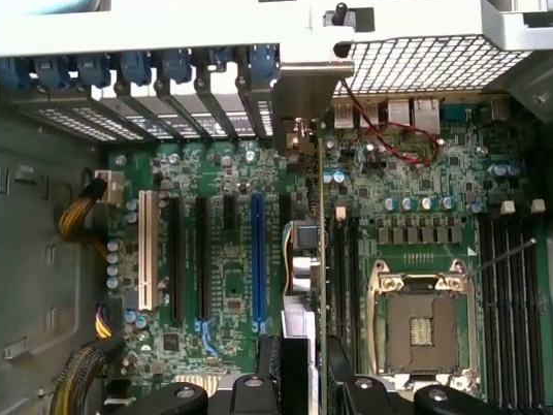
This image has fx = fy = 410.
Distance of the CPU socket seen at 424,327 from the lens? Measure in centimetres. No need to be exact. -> 29 centimetres
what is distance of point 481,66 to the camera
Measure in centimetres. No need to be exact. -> 22 centimetres
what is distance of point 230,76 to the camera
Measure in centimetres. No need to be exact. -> 20 centimetres
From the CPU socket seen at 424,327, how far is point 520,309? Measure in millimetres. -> 68 millimetres
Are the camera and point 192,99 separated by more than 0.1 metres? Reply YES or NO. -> YES
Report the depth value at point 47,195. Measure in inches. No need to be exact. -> 10 inches
